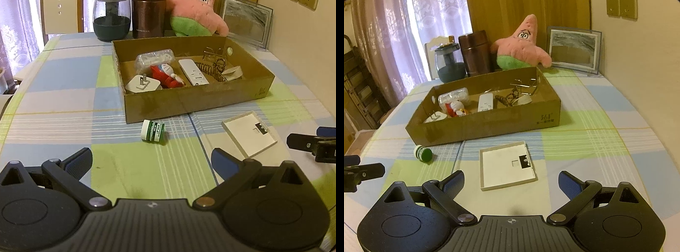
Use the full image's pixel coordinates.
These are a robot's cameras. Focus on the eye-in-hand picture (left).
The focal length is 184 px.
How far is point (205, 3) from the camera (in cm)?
52.3
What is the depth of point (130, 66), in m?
0.44
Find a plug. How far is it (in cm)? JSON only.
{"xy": [142, 83], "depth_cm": 33.3}
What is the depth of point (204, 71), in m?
0.44
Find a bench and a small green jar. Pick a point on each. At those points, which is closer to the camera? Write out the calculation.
Bench: pixel (59, 101), depth ~ 33.6 cm
Small green jar: pixel (153, 130), depth ~ 26.8 cm
Compare the depths: 26.8 < 33.6
Answer: small green jar
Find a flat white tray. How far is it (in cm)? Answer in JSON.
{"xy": [249, 134], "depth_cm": 29.8}
